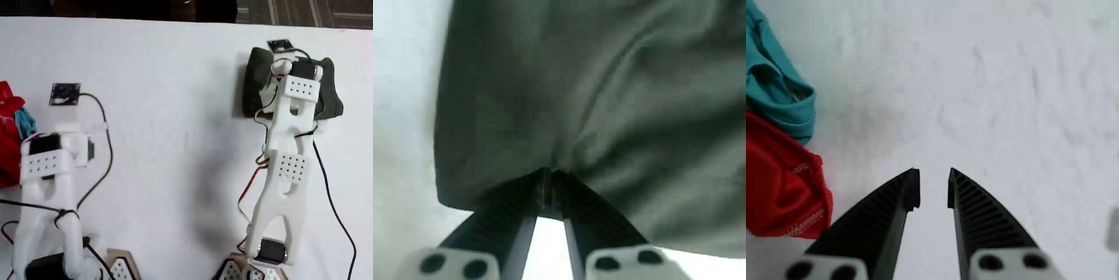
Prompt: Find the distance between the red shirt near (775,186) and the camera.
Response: In camera coordinates, the red shirt near (775,186) has a depth of 0.145 m.

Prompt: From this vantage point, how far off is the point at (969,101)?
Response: Measured from the camera, the point at (969,101) is 0.169 m away.

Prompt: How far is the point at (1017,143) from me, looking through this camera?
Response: The distance between the lens and the point at (1017,143) is 0.171 m.

